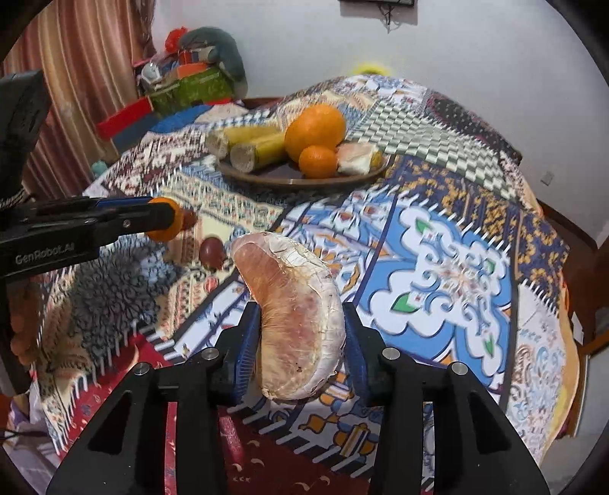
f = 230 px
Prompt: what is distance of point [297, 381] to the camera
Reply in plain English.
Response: I'd say 3.5 inches.

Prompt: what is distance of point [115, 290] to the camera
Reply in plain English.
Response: I'd say 6.0 inches.

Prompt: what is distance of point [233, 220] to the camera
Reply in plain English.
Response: I'd say 7.9 inches.

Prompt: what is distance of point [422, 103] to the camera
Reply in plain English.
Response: I'd say 14.6 inches.

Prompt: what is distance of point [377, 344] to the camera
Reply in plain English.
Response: I'd say 3.2 inches.

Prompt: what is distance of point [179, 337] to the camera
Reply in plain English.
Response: I'd say 5.1 inches.

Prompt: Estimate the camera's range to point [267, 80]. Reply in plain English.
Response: 50.5 inches or so.

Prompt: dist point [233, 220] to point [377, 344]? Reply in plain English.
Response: 6.3 inches or so.

